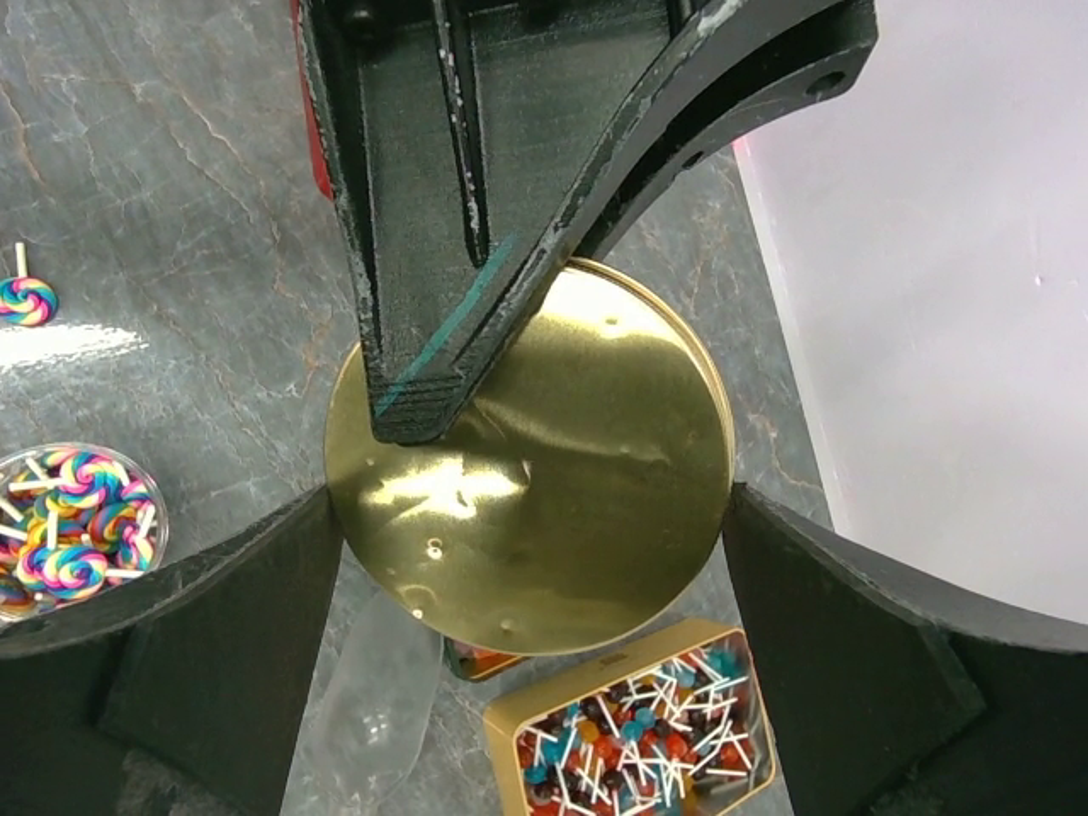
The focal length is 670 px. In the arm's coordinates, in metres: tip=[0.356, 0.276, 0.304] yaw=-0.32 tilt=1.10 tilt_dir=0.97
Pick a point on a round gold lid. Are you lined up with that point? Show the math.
Round gold lid: pixel (580, 492)
Spot straight below the gripper: (532, 502)
Offset right in the picture ≈ -0.003 m
Offset up in the picture ≈ 0.001 m
Picture right, in the arm's axes = (cos(yaw), sin(yaw)) = (cos(-0.32), sin(-0.32)) = (0.949, -0.315)
Picture up, in the arm's axes = (-sin(yaw), cos(yaw)) = (0.315, 0.949)
Move = offset right × picture right + offset up × picture up = -0.003 × (0.949, -0.315) + 0.001 × (0.315, 0.949) = (-0.003, 0.002) m
Target = tip + move = (0.356, 0.276) + (-0.003, 0.002) = (0.353, 0.278) m
Length of the move = √((-0.003)² + 0.002²) = 0.004 m
Lined up (within 0.02 m)? 0.004 < 0.02, so yes
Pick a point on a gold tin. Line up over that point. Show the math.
Gold tin: pixel (638, 731)
Spot straight below the gripper: (532, 502)
Offset right in the picture ≈ 0.216 m
Offset up in the picture ≈ -0.147 m
Picture right, in the arm's axes = (cos(yaw), sin(yaw)) = (cos(-0.32), sin(-0.32)) = (0.949, -0.315)
Picture up, in the arm's axes = (-sin(yaw), cos(yaw)) = (0.315, 0.949)
Move = offset right × picture right + offset up × picture up = 0.216 × (0.949, -0.315) + (-0.147) × (0.315, 0.949) = (0.159, -0.208) m
Target = tip + move = (0.356, 0.276) + (0.159, -0.208) = (0.515, 0.068) m
Length of the move = √(0.159² + (-0.208)²) = 0.262 m
Lined up to begin with (within 0.02 m)? 0.262 ≥ 0.02, so no
